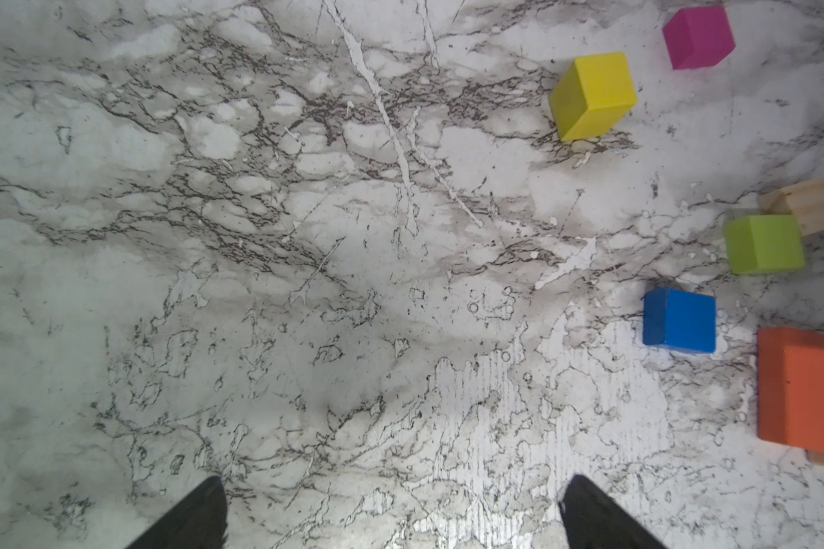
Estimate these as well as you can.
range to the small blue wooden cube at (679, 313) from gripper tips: 188 millimetres.
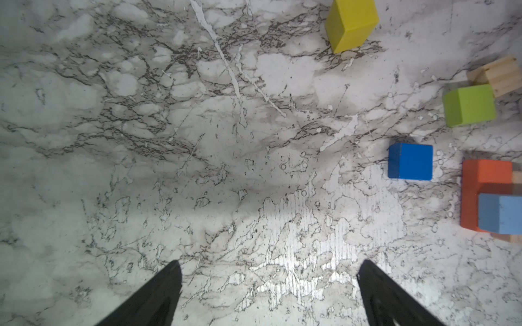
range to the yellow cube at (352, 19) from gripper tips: 187 millimetres.
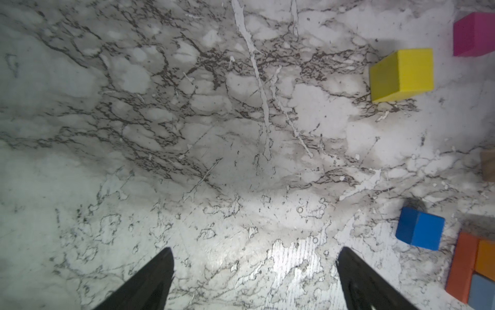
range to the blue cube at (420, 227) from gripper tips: 161 millimetres.
